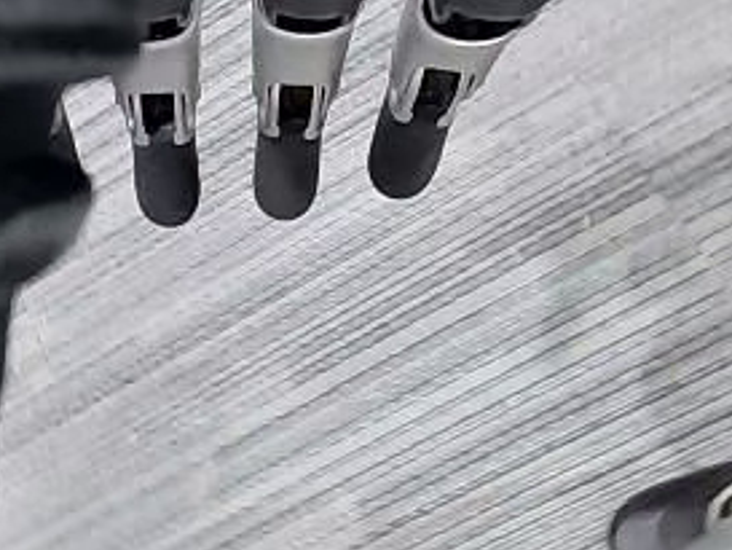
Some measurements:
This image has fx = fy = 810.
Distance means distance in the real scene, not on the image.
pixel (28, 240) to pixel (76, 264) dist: 58.6 cm
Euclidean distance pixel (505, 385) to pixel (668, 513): 12.6 cm
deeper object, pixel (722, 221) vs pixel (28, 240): Pixel (722, 221)
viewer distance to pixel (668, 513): 46.1 cm
